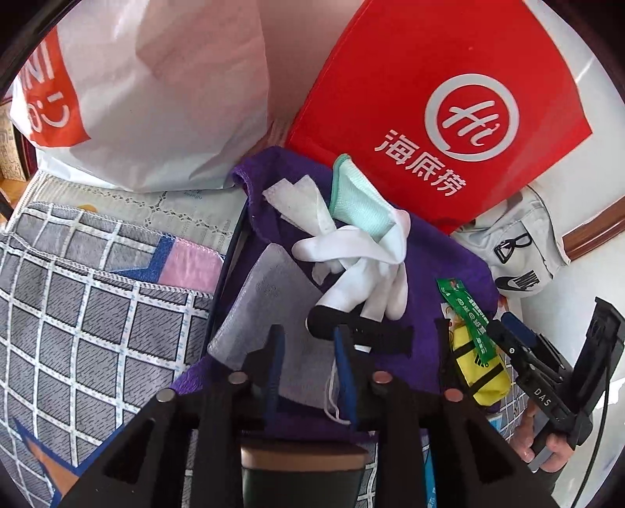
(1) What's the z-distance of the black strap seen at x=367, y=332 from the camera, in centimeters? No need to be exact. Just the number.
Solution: 17
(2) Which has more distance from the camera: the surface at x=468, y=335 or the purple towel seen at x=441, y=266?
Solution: purple towel seen at x=441, y=266
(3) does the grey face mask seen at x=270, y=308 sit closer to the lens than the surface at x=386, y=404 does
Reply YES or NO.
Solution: NO
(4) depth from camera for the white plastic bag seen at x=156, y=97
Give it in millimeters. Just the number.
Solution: 71
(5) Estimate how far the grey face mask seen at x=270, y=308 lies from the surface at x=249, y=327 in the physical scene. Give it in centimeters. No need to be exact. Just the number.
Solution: 2
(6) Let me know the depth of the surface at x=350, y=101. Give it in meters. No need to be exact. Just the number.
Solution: 0.14
